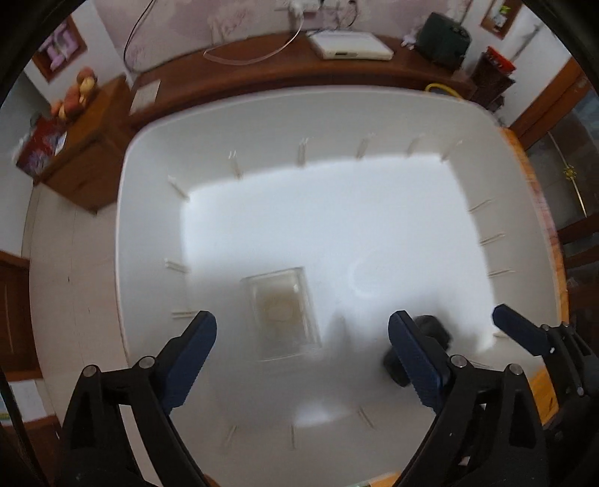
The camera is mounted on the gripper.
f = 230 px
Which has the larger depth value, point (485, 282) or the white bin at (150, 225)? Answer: Point (485, 282)
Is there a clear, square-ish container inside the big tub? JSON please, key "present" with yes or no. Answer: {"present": "yes"}
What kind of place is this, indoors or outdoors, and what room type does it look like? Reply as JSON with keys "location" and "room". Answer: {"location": "indoors", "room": "room in a home"}
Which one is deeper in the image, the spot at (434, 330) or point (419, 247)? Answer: Point (419, 247)
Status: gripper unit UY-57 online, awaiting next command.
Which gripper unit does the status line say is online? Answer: UY-57
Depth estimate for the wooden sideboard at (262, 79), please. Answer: 25.7 inches
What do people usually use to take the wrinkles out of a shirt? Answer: A clothes iron
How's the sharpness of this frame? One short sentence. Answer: The image is somewhat soft and blurry.
